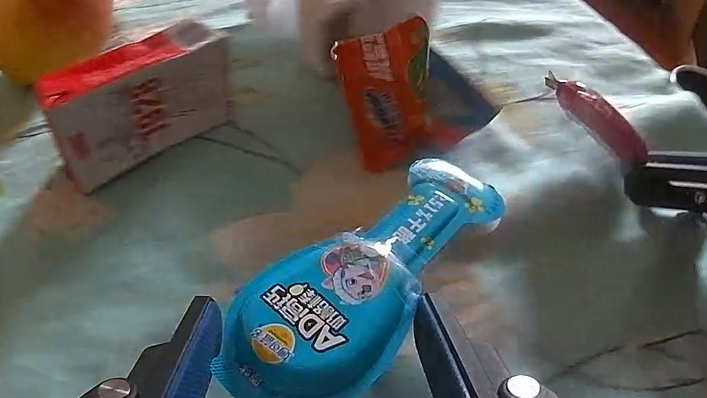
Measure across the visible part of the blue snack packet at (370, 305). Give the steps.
Physical size ≈ 3.6 cm
Edge pixels: (324, 240), (400, 347)
Size in the image = √((400 - 324)² + (347 - 240)²) = 131 px
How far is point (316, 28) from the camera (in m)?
0.204
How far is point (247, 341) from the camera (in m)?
0.103
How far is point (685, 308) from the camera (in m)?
0.132
